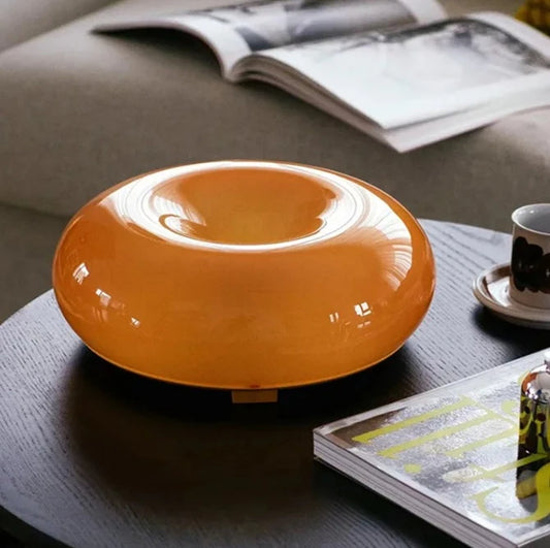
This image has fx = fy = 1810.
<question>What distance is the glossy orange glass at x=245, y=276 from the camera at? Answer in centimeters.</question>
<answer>139.6 centimeters</answer>
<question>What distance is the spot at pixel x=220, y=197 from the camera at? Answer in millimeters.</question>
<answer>1557 millimeters</answer>
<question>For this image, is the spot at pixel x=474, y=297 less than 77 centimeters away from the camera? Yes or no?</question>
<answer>No</answer>
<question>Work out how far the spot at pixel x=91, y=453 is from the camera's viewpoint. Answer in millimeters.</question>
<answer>1347 millimeters</answer>
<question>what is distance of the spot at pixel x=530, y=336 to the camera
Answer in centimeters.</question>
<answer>152.0 centimeters</answer>
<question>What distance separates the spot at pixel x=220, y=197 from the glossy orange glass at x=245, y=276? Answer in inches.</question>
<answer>6.9 inches</answer>
